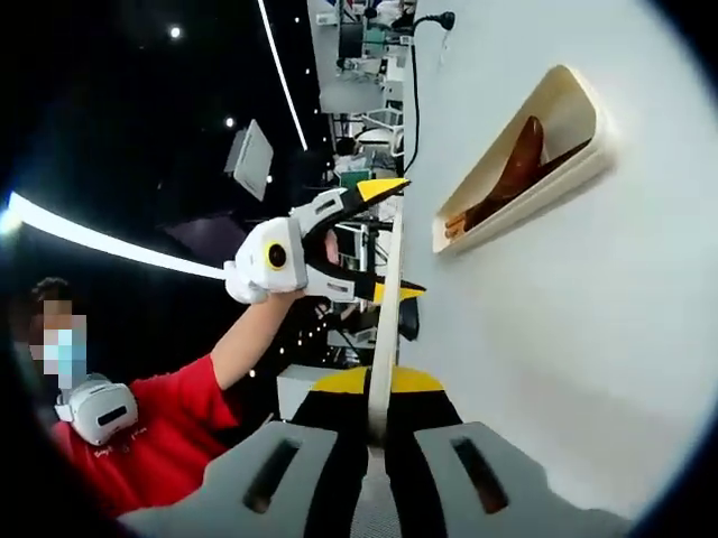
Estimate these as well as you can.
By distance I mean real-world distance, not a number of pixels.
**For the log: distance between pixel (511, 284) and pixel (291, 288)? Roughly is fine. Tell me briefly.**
approx 8 inches

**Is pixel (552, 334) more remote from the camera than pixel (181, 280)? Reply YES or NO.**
NO

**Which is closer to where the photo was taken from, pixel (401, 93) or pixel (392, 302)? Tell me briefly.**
Pixel (392, 302) is closer to the camera.

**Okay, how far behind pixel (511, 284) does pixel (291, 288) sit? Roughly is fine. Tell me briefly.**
3 inches, approximately.

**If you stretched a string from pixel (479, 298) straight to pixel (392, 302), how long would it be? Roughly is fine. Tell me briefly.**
Looks like 5 inches.

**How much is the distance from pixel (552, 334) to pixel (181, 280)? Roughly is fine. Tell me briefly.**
It comes to 114 inches.

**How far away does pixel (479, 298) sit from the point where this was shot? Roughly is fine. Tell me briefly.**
Roughly 8 inches.

